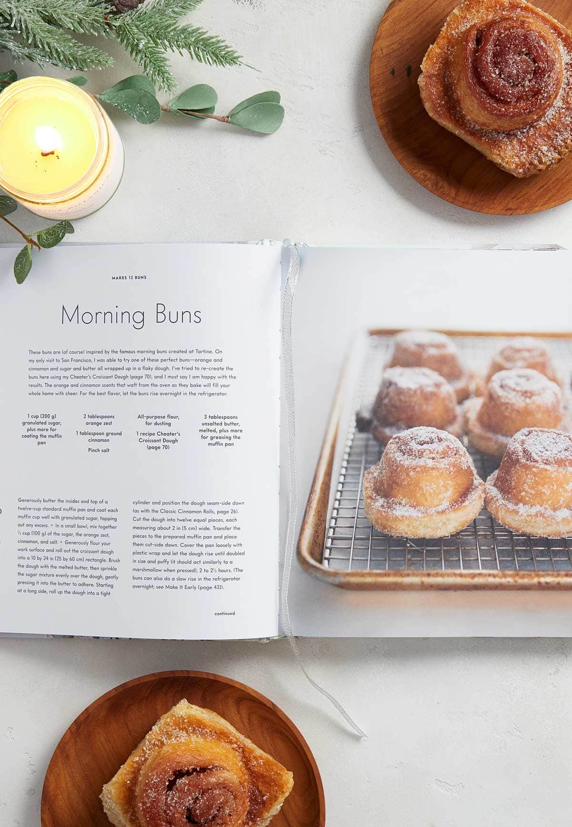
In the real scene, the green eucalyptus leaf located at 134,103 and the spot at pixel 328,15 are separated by 6 inches, point to point.
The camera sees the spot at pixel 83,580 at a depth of 19 inches.
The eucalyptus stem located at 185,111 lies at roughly 20 inches from the camera.
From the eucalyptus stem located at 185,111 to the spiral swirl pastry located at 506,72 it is 8 inches.
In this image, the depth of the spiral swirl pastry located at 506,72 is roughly 18 inches.
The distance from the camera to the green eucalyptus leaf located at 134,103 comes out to 19 inches.
